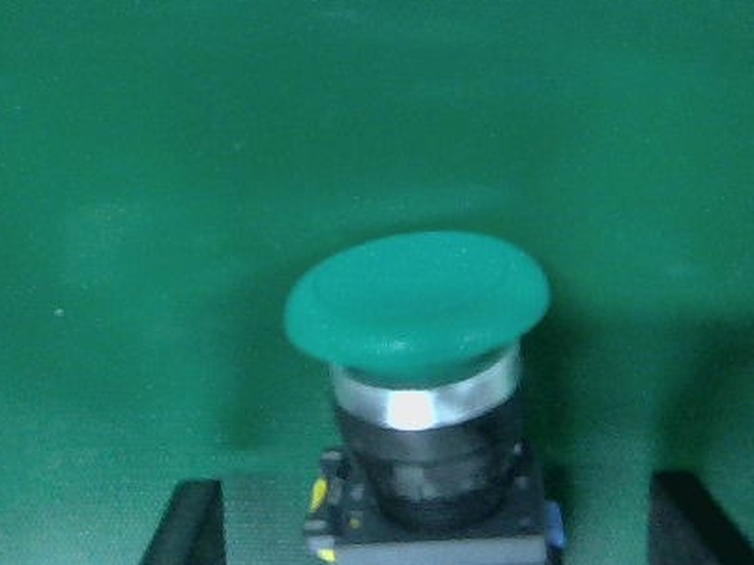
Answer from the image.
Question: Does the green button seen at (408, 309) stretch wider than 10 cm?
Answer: no

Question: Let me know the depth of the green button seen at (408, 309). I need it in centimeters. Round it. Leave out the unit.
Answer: 15

